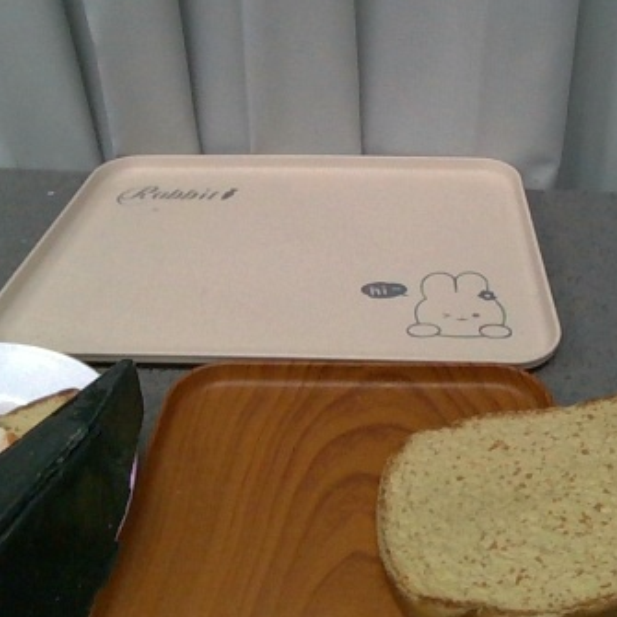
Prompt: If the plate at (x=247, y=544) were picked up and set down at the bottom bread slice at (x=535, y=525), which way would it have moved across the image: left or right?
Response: Right

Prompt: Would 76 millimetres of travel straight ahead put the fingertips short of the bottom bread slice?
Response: Yes

